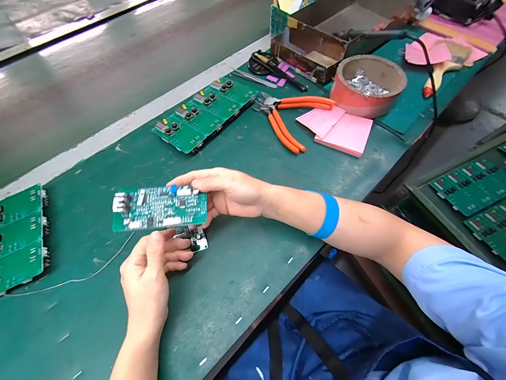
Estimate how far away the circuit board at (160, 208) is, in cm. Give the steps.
Edge pixels: (112, 211), (207, 203)
True size across the line of sight ≈ 11.2 cm
Size in pixels = √((207 - 112)² + (211 - 203)²) = 95 px
Focal length ≈ 220 px
Depth = focal length × true size / size in pixels = 220 × 11.2 / 95 = 25.9 cm
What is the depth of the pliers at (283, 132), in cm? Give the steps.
Edge pixels: (253, 105), (335, 105)
True size across the line of sight ≈ 15.6 cm
Size in pixels = 335 - 253 = 82 px
Depth = focal length × true size / size in pixels = 220 × 15.6 / 82 = 41.9 cm
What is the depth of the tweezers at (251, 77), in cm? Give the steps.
Edge pixels: (232, 71), (277, 87)
True size across the line of sight ≈ 10.6 cm
Size in pixels = √((277 - 232)² + (87 - 71)²) = 48 px
Depth = focal length × true size / size in pixels = 220 × 10.6 / 48 = 48.6 cm
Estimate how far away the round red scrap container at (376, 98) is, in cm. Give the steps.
Edge pixels: (331, 86), (406, 86)
True size across the line of sight ≈ 14.5 cm
Size in pixels = 406 - 331 = 75 px
Depth = focal length × true size / size in pixels = 220 × 14.5 / 75 = 42.5 cm
